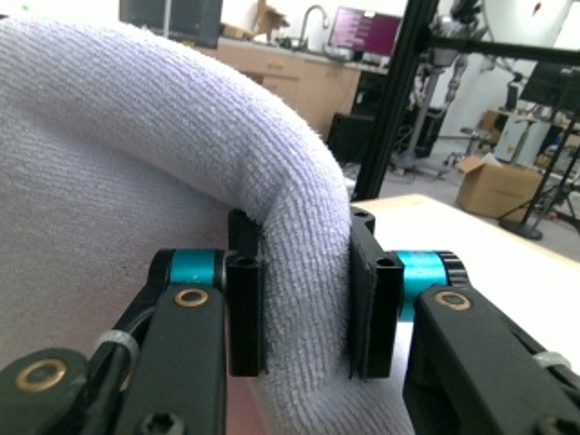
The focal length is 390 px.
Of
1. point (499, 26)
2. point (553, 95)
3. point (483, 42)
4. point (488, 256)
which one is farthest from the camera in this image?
point (499, 26)

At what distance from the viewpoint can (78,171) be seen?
8.7cm

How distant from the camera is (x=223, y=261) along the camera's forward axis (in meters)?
0.079

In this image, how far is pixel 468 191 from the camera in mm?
2967

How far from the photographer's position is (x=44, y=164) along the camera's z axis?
85 millimetres

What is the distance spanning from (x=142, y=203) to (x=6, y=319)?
0.162 feet

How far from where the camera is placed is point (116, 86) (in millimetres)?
79

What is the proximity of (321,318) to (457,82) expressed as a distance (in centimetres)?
430.3

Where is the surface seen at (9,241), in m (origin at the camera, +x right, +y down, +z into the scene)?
(-0.068, 0.006, 0.090)

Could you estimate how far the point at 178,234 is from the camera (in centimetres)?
9.5

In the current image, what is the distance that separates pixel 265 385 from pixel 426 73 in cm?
404.4

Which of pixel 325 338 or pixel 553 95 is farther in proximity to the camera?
pixel 553 95

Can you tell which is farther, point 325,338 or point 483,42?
point 483,42

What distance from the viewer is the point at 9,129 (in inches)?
3.26

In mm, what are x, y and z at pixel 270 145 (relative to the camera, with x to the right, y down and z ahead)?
(-4, -15, 83)

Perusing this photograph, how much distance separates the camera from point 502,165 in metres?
2.828

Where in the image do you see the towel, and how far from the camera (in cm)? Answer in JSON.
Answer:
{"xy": [147, 182], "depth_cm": 9.1}

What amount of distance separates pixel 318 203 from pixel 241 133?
22 millimetres
